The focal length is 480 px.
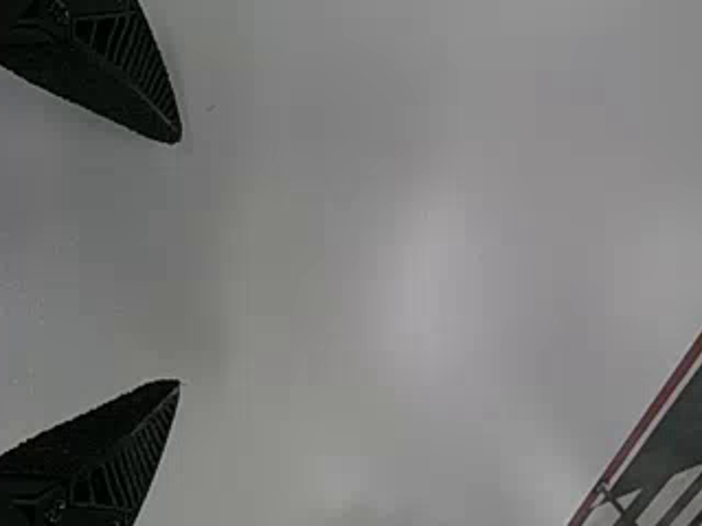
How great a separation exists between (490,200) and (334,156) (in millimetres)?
101

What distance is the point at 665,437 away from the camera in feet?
10.195

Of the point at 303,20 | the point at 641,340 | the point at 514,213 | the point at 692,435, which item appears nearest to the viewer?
the point at 303,20

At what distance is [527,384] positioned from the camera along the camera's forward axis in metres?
0.394

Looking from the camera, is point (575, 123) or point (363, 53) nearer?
point (363, 53)

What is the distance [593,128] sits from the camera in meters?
0.266

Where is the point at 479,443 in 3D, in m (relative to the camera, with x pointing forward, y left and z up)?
(0.416, -0.114, -0.160)

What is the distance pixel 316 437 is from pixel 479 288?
14.7cm

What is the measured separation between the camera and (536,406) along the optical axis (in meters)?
0.421

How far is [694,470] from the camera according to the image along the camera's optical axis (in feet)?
12.246

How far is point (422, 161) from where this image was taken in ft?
0.768

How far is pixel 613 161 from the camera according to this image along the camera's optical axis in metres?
0.287

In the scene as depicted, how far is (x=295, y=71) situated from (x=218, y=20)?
0.108ft

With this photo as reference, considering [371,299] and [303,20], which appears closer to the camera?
[303,20]

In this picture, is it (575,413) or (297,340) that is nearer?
(297,340)

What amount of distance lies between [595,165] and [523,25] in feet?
0.363

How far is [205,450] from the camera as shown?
0.286 m

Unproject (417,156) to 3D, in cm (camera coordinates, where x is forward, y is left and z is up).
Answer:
(23.2, -3.3, 5.2)

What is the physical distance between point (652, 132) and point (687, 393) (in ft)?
10.874

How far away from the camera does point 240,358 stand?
25.9 cm

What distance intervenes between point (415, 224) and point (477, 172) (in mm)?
43

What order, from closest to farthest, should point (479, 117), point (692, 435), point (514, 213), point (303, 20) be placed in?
point (303, 20) → point (479, 117) → point (514, 213) → point (692, 435)

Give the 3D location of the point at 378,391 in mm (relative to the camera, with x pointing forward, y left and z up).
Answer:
(319, -19, -86)
